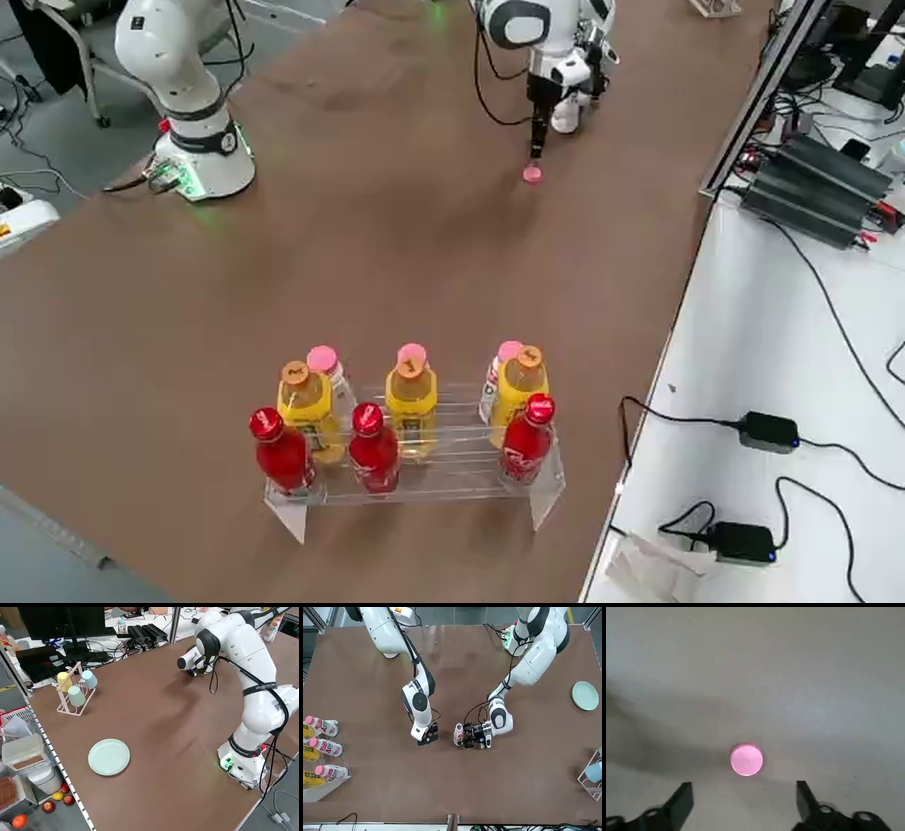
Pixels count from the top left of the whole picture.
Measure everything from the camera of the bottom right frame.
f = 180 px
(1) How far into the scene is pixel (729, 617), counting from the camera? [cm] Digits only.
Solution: 21.9
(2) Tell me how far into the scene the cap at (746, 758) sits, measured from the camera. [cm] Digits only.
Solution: 22.9
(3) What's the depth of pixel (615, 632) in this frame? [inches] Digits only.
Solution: 8.2
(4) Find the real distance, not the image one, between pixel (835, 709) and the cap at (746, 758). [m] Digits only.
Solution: 0.134
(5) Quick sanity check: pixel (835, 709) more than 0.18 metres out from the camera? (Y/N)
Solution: Y
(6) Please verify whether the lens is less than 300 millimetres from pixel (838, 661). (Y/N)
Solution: Y
